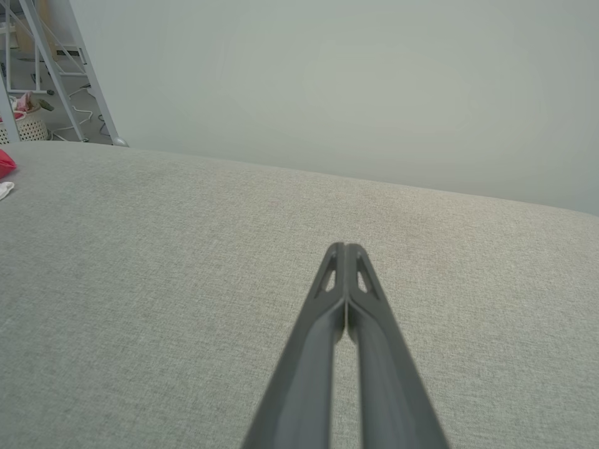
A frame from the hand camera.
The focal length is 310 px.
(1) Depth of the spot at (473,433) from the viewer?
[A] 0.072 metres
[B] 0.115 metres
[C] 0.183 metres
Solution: [C]
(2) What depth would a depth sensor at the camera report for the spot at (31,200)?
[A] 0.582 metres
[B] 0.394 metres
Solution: [B]
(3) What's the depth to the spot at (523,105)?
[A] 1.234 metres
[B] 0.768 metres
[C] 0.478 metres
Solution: [C]
